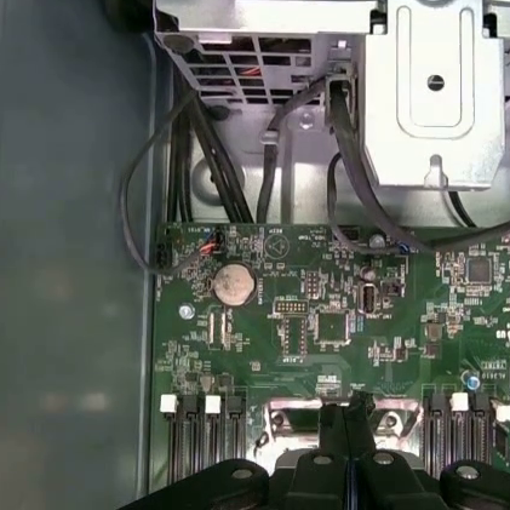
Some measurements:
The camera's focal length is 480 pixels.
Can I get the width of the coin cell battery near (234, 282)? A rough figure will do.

2 cm

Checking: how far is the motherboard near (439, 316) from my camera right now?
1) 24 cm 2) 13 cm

1

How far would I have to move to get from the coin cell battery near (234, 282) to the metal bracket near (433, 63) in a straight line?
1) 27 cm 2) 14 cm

2

